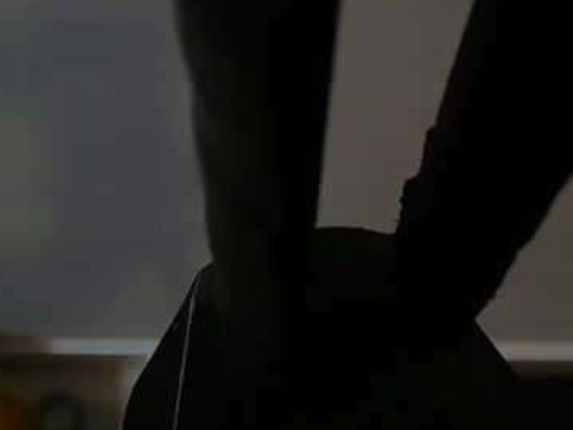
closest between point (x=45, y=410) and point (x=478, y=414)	point (x=478, y=414)
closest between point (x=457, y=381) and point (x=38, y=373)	point (x=457, y=381)
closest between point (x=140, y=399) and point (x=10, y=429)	point (x=140, y=399)
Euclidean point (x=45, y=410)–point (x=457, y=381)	81.6 centimetres
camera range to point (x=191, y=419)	6.8 centimetres
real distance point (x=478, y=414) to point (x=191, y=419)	3.0 centimetres
